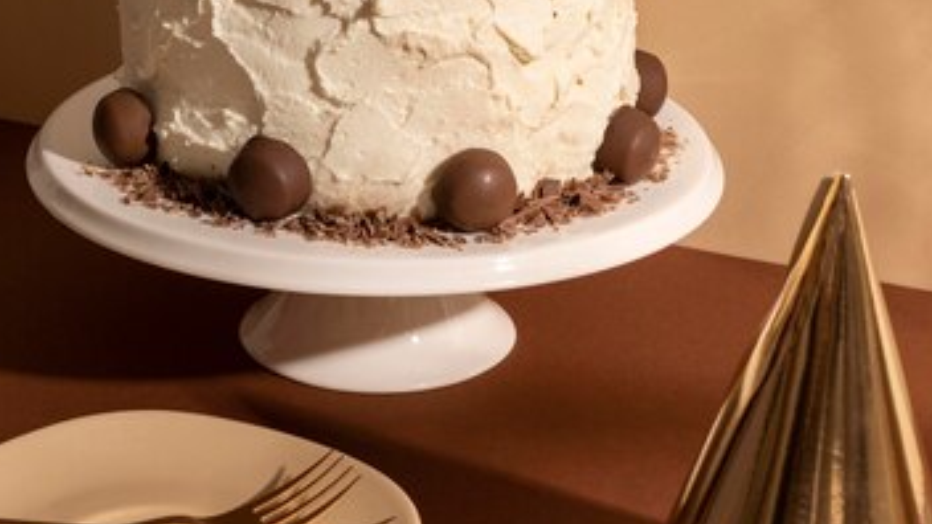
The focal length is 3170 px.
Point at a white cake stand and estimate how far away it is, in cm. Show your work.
Pixel: (366, 284)
Opposite edges: (38, 199), (689, 231)
Size in the image = √((689 − 38)² + (231 − 199)²) = 652 px
Real size ≈ 22.6 cm
Depth = focal length × real size / size in the image = 3170 × 22.6 / 652 = 109.9 cm
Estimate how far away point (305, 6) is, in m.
1.063
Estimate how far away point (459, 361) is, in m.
1.158
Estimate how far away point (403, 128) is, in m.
1.073
